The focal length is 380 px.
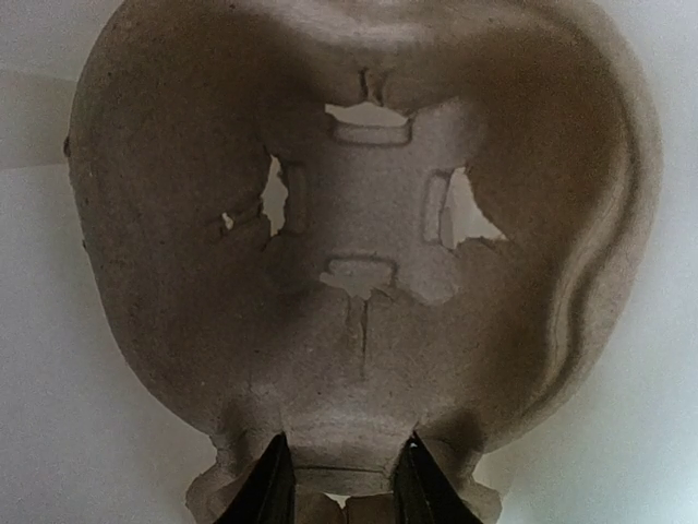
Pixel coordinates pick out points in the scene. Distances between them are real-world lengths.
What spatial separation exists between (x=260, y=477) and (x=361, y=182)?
0.248 ft

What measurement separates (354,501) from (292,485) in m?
0.017

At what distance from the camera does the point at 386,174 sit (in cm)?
9.7

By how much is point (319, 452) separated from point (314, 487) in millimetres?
16

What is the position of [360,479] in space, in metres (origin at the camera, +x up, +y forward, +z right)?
(-0.054, 0.082, 0.005)

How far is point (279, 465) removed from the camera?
0.076 meters

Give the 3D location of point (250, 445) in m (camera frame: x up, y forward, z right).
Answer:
(-0.047, 0.086, -0.023)

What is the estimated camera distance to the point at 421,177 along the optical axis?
0.318 feet

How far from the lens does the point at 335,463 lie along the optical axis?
0.261 ft

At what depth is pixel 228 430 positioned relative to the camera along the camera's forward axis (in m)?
0.084

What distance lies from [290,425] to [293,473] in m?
0.020

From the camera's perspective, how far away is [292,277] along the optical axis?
0.342 ft

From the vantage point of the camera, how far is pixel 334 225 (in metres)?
0.101

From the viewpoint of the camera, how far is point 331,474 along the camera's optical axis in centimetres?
8.2

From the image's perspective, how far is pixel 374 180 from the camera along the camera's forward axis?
0.097m

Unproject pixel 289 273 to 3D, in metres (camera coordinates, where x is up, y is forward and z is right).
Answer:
(-0.004, 0.104, -0.014)
